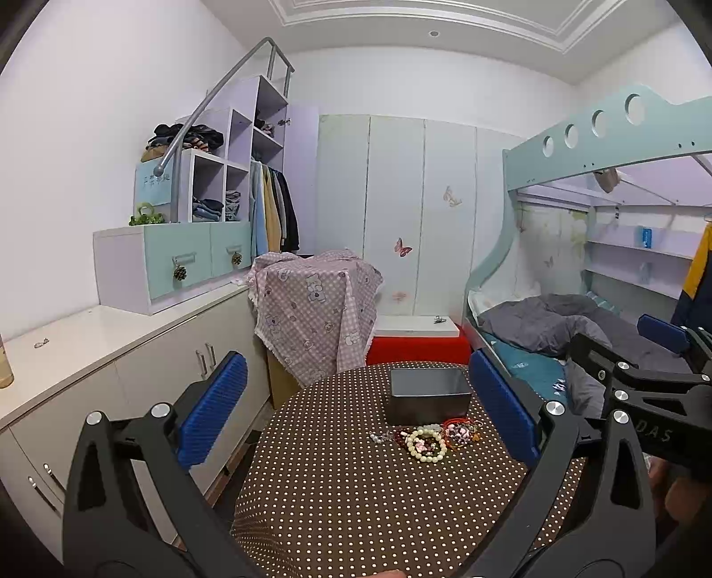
distance from camera to point column 376, row 98? Measure in m. Roughly is fine.
Answer:
That's 1.7 m.
What is the depth value of point column 330, row 265? Measure in m. Roughly is fine.
Answer:
Estimated at 1.4 m.
Judge whether point column 424, row 247 lies more than 0.75 m away from the camera. Write 1 for yes and 0 for no.
Answer:
1
